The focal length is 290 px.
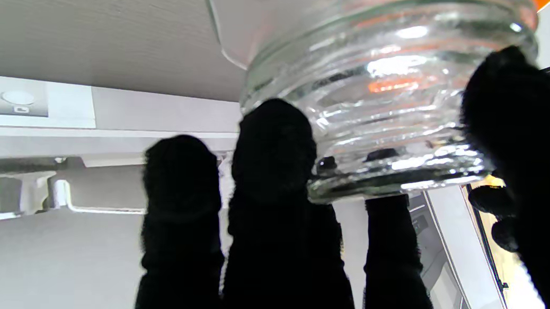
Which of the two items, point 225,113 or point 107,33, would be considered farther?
point 225,113

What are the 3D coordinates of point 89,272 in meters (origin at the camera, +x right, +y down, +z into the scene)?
(-0.176, 0.113, 0.297)

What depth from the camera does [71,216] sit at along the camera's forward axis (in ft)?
1.01

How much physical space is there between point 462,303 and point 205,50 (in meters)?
1.00

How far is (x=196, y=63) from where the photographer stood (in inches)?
13.98

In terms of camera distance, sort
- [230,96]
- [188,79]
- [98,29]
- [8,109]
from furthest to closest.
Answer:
[230,96] > [188,79] > [8,109] > [98,29]

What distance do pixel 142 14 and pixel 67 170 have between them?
0.18 meters

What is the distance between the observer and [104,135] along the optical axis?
36.2 centimetres

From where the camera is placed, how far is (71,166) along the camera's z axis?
32.7 cm

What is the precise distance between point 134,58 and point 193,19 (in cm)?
9.8

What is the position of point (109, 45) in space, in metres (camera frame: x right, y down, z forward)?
(-0.163, -0.109, 0.298)

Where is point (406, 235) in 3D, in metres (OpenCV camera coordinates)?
(0.056, 0.035, 0.120)

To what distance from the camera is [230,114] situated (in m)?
0.49

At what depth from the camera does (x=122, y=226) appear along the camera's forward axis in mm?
329

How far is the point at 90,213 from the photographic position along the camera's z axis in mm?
318

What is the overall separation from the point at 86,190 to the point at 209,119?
0.628 ft

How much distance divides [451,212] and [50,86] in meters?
1.16

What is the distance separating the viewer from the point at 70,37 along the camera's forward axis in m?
0.28

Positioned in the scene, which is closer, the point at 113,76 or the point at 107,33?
the point at 107,33

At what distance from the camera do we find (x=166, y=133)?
410 millimetres

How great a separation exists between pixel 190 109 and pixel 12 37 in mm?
211

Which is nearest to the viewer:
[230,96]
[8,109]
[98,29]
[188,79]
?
[98,29]

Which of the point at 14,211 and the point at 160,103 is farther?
the point at 160,103
